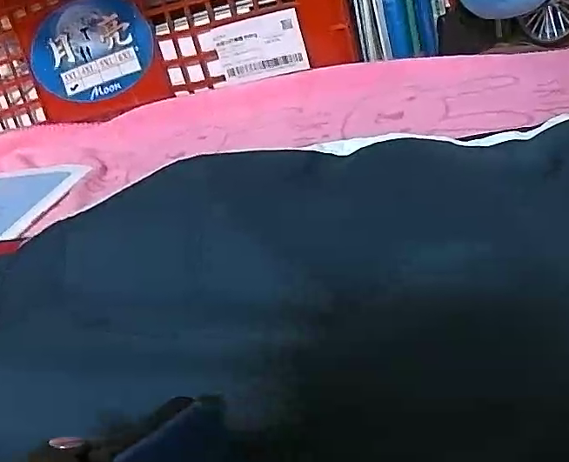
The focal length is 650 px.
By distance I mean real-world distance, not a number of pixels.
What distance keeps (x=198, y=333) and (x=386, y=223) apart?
6.9 centimetres

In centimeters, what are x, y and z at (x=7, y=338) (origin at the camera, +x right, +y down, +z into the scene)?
(-10.4, 3.8, 22.3)

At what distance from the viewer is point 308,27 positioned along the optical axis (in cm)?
39.5

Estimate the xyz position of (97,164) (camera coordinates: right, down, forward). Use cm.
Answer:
(-11.6, -4.1, 39.0)

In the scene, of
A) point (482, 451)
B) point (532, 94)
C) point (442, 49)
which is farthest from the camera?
point (442, 49)

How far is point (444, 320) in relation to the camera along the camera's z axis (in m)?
0.168

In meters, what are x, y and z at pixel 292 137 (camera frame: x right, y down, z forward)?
(0.004, -0.051, 0.352)

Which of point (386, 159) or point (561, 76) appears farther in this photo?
point (561, 76)

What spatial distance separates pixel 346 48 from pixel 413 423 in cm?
29.8

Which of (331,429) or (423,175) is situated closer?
(331,429)

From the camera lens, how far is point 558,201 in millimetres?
194

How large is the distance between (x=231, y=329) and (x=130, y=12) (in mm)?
298

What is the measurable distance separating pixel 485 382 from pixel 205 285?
94mm

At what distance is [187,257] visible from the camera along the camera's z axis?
0.216 metres

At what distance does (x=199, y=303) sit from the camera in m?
0.199

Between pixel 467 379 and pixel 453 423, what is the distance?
13 mm

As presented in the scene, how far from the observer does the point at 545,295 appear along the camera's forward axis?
0.165 metres

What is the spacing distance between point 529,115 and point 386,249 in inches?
5.93

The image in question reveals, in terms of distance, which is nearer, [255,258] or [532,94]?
[255,258]

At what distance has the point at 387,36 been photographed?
40.2cm

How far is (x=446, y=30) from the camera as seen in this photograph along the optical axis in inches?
15.44

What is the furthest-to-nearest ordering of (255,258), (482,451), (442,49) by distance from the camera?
1. (442,49)
2. (255,258)
3. (482,451)

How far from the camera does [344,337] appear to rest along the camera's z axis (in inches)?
6.81
